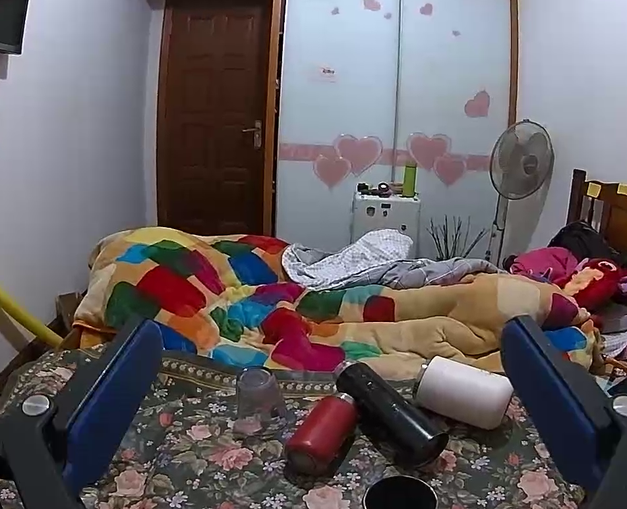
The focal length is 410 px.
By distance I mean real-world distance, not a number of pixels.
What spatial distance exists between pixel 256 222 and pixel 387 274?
2013 mm

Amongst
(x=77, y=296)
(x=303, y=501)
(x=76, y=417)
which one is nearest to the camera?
(x=76, y=417)

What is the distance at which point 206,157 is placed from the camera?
9.445 feet

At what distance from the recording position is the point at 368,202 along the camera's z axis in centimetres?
208.1

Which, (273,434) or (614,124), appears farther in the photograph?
(614,124)

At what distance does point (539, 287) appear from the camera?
922mm

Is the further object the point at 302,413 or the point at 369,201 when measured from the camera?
the point at 369,201

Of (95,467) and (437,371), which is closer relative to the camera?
(95,467)

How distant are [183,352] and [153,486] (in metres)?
0.364

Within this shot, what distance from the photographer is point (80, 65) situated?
1692 millimetres

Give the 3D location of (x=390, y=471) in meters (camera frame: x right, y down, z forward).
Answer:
(0.094, 0.281, 0.460)

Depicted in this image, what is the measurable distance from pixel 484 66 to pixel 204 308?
2.205m

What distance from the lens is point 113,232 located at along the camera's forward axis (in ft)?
7.815

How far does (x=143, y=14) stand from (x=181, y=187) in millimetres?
1353

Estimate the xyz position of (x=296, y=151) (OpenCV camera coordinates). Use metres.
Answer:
(-0.102, -0.597, 2.311)

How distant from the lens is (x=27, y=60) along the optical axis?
48.07 inches

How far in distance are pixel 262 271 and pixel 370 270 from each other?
33.7 centimetres

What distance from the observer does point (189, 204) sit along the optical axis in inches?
117.31

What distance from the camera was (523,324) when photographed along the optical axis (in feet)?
0.352

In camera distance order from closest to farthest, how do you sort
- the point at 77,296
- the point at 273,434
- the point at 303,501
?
the point at 303,501 → the point at 273,434 → the point at 77,296

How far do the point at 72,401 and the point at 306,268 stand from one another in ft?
3.944

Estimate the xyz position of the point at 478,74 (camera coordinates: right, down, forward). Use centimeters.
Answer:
(102.5, -109.8, 217.9)

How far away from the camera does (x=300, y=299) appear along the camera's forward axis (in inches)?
43.14
